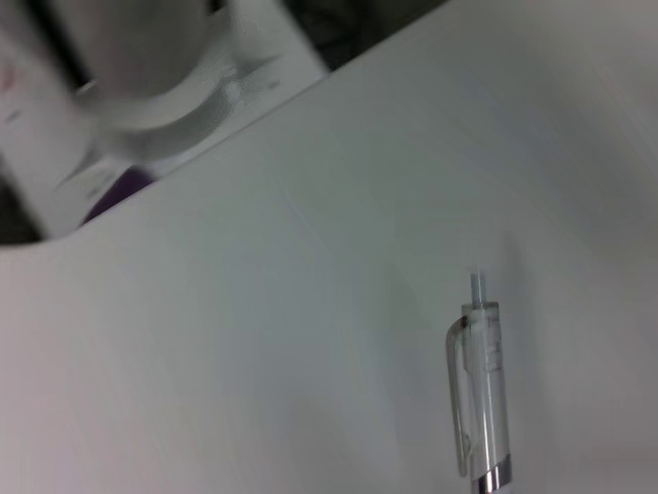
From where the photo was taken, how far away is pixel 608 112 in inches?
10.91

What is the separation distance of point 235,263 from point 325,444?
78mm

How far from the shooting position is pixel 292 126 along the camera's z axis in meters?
0.26

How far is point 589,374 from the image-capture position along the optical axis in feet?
0.83

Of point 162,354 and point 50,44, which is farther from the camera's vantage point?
point 50,44

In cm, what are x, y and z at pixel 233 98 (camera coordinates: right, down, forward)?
(-13.3, -19.5, 81.2)

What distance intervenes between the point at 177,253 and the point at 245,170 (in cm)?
4.4

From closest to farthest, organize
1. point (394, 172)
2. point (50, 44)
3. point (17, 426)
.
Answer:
point (17, 426), point (394, 172), point (50, 44)

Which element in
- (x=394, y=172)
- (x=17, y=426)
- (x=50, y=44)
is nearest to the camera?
(x=17, y=426)

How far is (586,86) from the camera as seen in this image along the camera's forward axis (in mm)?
279

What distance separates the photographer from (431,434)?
243 mm

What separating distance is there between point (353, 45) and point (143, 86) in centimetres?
55.8

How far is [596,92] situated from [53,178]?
0.67 m

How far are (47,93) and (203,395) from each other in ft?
2.15

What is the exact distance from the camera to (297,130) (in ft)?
0.87

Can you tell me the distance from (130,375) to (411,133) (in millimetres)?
151

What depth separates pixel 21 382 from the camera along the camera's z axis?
0.23m

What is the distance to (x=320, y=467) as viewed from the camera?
9.29 inches

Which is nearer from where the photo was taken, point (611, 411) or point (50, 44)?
point (611, 411)

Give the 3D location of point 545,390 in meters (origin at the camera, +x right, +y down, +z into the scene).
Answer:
(0.084, 0.057, 0.251)

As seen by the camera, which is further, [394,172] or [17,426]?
[394,172]

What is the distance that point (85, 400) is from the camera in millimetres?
234

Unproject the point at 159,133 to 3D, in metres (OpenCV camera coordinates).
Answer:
(-0.202, -0.132, 0.718)
